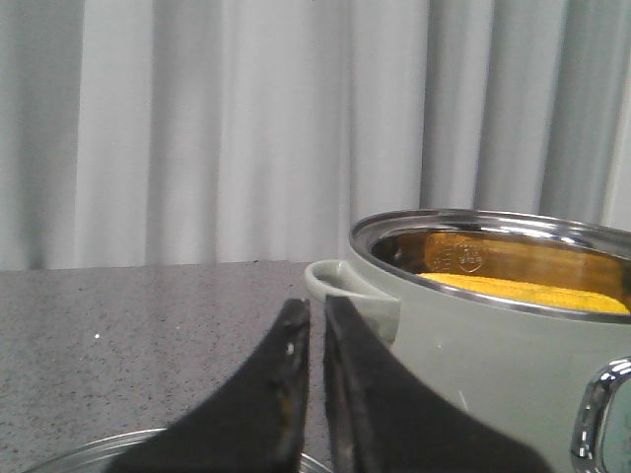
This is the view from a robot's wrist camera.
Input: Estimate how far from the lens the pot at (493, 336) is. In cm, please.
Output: 24.2
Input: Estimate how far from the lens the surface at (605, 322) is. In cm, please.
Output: 22.9
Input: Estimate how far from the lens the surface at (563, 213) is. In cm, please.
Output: 85.6
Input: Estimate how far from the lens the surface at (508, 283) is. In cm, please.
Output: 42.3
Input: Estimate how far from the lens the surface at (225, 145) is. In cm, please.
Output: 68.7
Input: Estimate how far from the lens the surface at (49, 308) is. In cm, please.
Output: 53.8
